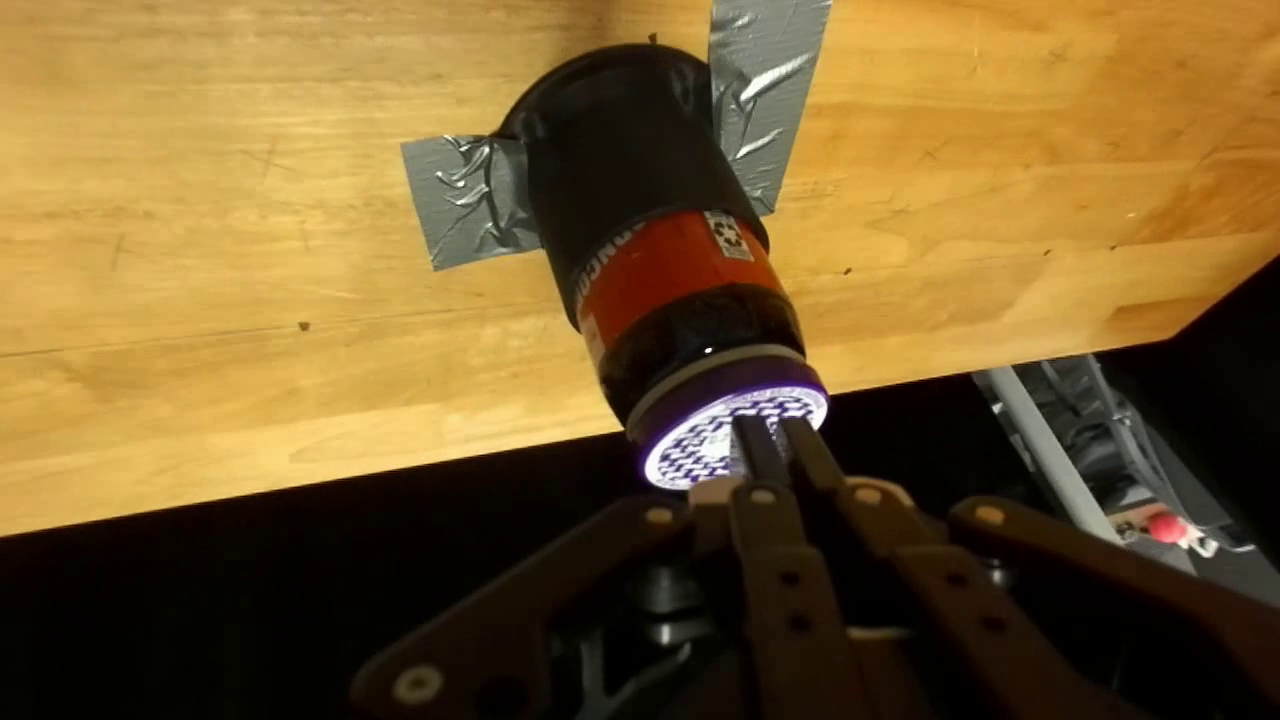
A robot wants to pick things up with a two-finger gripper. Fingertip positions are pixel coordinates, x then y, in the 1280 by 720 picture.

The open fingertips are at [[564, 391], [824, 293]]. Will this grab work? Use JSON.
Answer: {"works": true}

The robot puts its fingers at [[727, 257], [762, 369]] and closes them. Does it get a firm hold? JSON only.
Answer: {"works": true}

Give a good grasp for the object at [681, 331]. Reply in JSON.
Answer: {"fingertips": [[585, 402], [800, 284]]}

